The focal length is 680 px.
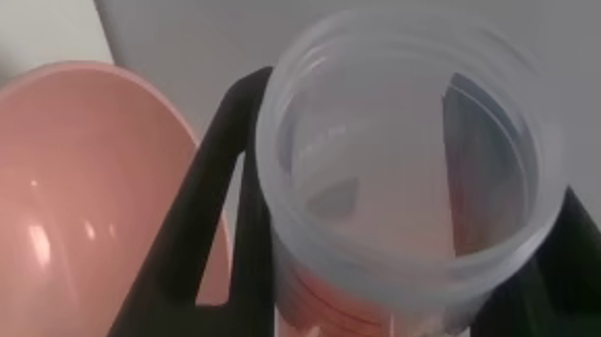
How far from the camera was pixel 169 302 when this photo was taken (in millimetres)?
79

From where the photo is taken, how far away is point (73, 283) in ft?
0.890

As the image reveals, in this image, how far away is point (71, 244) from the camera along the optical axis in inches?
10.59

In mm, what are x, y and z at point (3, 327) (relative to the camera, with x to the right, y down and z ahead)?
(-110, 58, 253)

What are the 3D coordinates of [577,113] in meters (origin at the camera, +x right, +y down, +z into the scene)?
(0.113, -0.023, 0.274)

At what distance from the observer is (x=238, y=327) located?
0.077 meters

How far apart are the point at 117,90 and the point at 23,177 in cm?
5.0

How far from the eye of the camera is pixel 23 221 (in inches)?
10.09

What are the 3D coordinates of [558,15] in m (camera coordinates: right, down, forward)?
(0.101, -0.060, 0.260)

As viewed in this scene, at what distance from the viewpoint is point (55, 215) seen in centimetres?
26.3

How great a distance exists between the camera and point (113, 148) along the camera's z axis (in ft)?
0.855

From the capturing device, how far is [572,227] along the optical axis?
90 millimetres

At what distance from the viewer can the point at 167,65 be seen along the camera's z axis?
0.332 metres

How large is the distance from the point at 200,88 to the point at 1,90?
153 mm

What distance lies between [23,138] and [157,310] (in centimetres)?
18.0
